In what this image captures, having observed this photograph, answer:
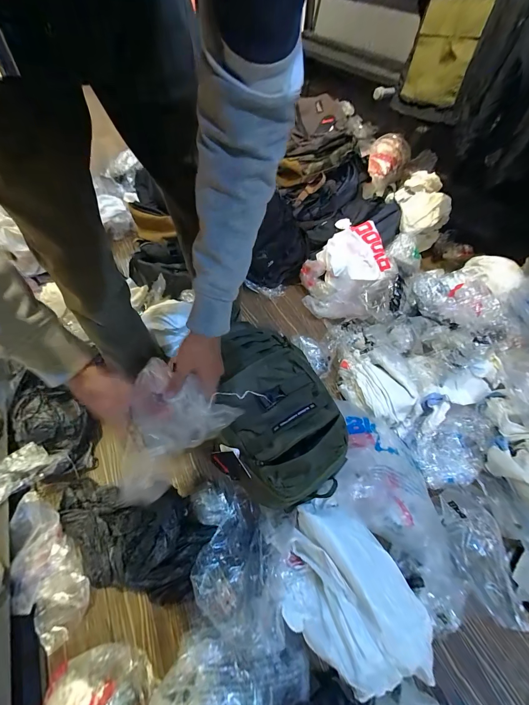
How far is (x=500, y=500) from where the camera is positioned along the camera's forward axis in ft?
2.232

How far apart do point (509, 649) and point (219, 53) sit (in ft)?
3.396

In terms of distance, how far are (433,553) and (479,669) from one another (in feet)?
0.629

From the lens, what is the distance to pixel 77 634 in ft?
1.924

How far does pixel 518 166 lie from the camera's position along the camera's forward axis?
2.764 ft

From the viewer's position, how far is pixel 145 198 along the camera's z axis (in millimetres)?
1313

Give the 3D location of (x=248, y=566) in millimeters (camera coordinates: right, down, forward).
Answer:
(-31, 423, 578)

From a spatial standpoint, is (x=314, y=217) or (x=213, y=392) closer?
(x=213, y=392)

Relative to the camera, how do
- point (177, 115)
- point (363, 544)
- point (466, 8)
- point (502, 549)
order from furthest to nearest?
point (466, 8) → point (502, 549) → point (363, 544) → point (177, 115)

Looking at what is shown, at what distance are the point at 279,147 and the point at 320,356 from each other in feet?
2.034

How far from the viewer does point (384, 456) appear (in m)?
0.648

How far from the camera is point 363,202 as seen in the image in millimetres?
1194

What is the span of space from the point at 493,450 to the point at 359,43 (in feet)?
5.997

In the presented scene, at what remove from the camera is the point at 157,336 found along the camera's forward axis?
2.509 ft

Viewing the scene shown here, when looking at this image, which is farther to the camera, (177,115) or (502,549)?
(502,549)

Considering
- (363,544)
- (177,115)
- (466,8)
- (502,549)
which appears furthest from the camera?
(466,8)

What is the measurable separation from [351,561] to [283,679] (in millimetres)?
216

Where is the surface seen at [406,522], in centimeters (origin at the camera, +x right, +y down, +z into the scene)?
(27.9, 33.3, 57.2)

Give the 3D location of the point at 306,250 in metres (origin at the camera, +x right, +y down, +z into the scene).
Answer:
(0.161, -0.387, 1.109)

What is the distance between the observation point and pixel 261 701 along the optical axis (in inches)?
17.87

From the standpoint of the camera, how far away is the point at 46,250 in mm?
426

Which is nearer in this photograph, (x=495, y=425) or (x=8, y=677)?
(x=8, y=677)

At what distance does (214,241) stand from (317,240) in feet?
2.943
